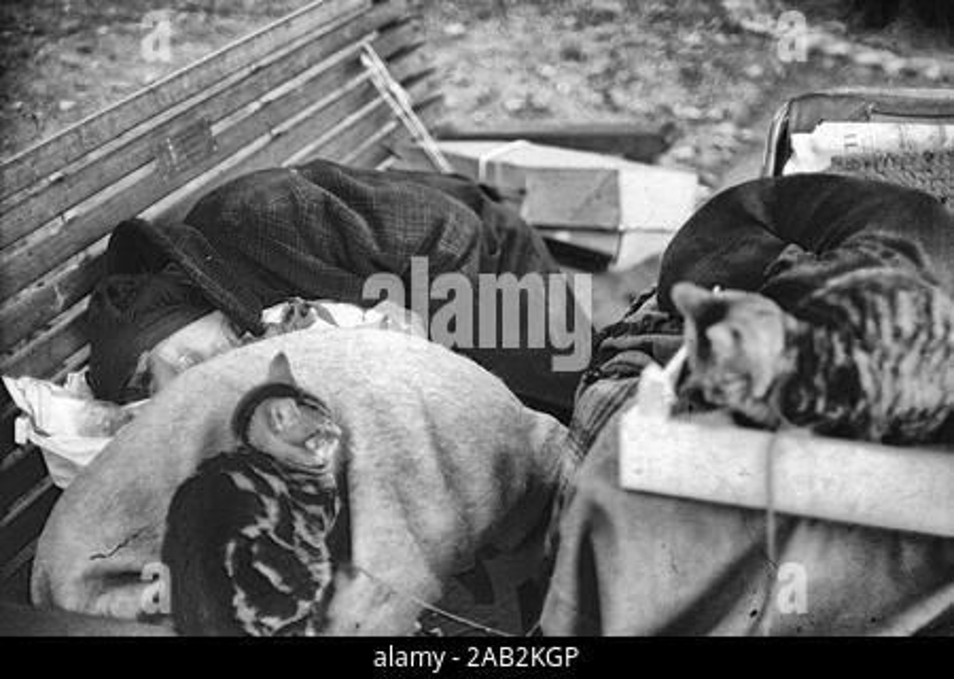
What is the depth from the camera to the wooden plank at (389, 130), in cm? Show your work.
Edges: (344, 158), (446, 159)
Actual span across the line of sight ≈ 37.2 cm
Span in pixels = √((446 - 344)² + (159 - 158)²) = 102 px
Focal length ≈ 990 px
Depth = focal length × actual span / span in pixels = 990 × 37.2 / 102 = 361.1 cm
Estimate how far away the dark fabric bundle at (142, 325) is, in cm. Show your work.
Edges: (121, 272), (121, 404)
Actual span across the line of sight ≈ 27.8 cm
Span in pixels = 404 - 272 = 132 px
Depth = focal length × actual span / span in pixels = 990 × 27.8 / 132 = 208.5 cm
